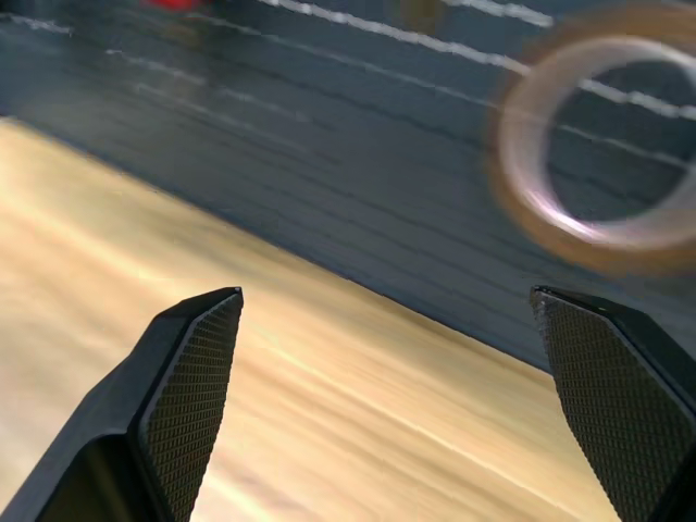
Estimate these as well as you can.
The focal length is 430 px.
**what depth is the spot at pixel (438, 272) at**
32.4 cm

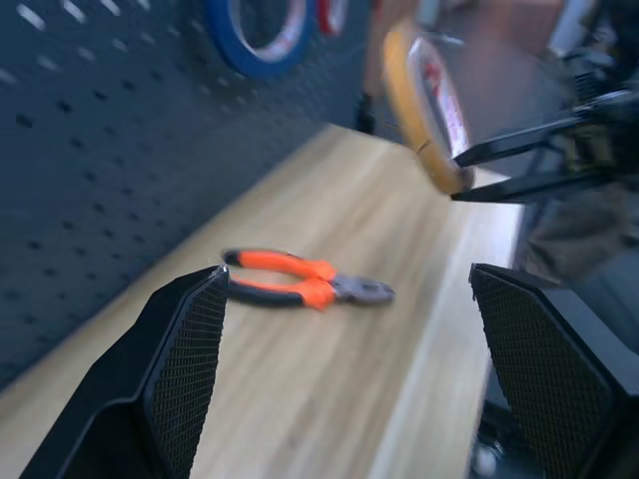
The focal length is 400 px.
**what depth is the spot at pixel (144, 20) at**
23.7 cm

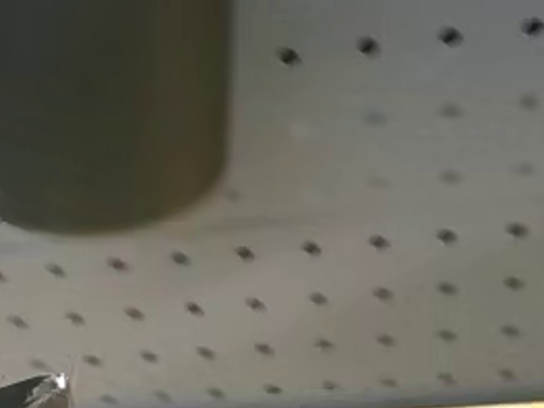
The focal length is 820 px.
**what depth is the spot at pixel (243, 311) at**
31.3 cm

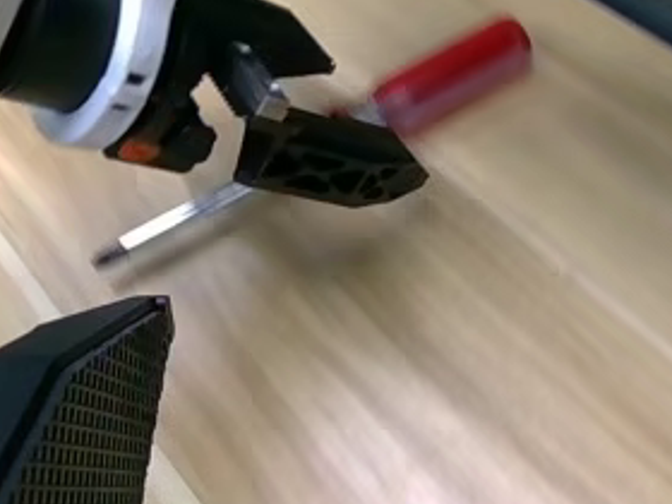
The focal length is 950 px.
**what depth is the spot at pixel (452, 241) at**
33.4 cm

